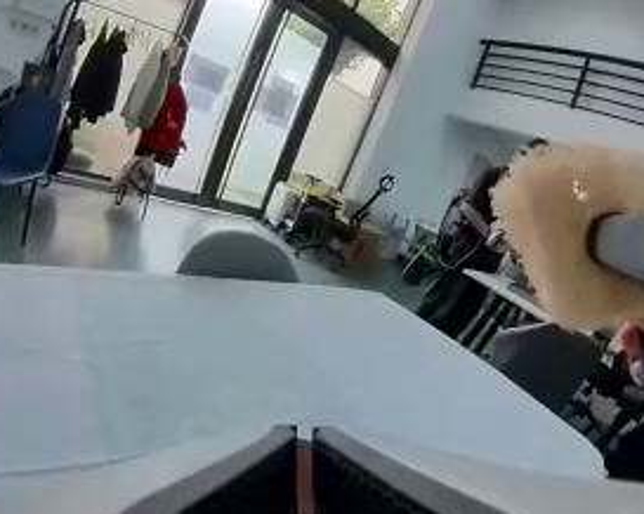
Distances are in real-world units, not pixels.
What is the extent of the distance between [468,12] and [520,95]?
1.439m

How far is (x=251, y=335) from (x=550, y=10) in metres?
6.039

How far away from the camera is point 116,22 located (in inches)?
92.01

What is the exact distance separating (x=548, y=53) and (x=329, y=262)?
4.152m

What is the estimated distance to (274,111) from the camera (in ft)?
12.500

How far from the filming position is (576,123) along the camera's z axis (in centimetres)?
366.5

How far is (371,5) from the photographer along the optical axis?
3.870 m

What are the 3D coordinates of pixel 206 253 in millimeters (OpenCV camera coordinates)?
(-210, -6, 626)

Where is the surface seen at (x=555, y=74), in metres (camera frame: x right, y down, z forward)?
(3.119, -2.405, 3.942)

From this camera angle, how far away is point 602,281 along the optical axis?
0.138 meters

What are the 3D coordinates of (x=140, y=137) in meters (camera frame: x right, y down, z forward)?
(-1.575, -1.038, 2.782)

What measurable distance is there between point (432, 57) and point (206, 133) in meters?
3.144

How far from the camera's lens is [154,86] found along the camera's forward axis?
96.14 inches

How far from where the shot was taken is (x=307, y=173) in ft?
14.401

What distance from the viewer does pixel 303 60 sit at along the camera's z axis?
372.7 cm

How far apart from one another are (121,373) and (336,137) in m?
4.417

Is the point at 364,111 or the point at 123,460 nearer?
the point at 123,460

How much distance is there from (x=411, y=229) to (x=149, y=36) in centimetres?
390.4

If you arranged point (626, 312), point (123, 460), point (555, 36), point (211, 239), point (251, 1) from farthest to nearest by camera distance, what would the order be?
point (555, 36) > point (251, 1) > point (211, 239) > point (123, 460) > point (626, 312)

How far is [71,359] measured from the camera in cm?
30.6

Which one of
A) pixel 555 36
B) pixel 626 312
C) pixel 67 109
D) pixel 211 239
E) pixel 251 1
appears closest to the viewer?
pixel 626 312

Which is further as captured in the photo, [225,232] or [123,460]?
[225,232]
